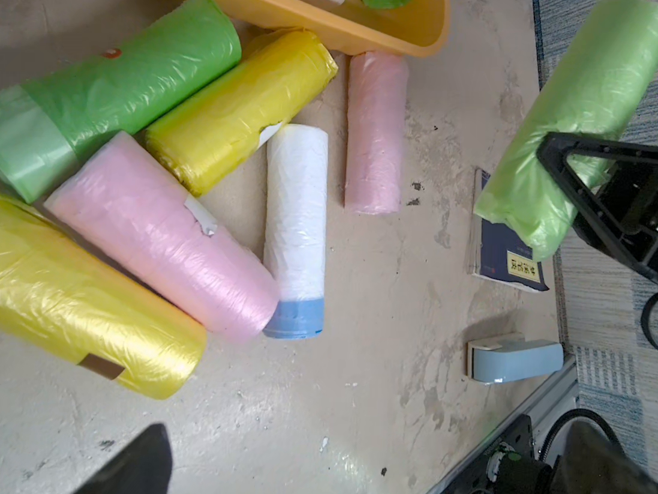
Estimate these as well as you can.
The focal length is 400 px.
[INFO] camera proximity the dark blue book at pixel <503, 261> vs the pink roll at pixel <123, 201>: pink roll
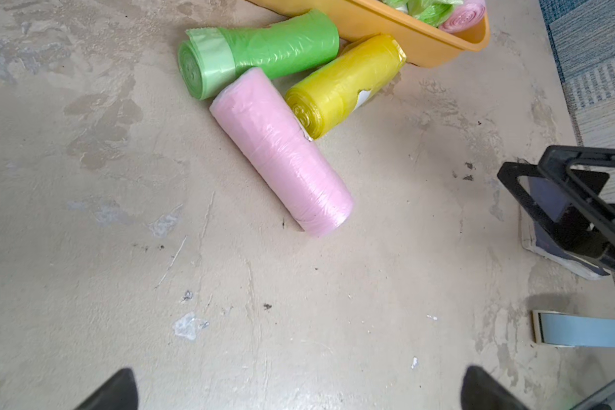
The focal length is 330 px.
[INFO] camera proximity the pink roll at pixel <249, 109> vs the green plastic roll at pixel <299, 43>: pink roll
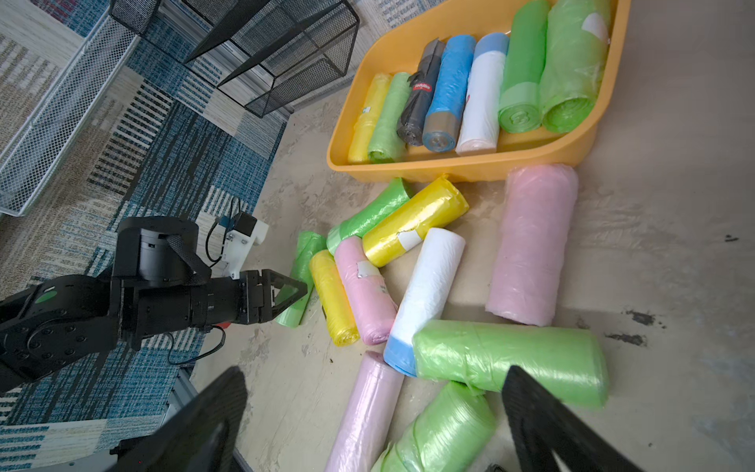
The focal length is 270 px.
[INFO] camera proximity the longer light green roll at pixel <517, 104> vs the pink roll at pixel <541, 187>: pink roll
